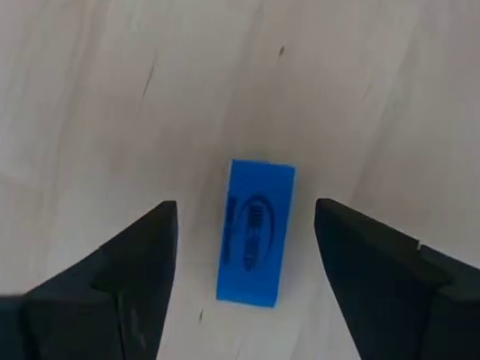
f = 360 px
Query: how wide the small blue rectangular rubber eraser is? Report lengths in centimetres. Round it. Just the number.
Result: 2
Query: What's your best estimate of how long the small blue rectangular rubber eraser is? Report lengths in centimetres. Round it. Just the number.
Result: 5
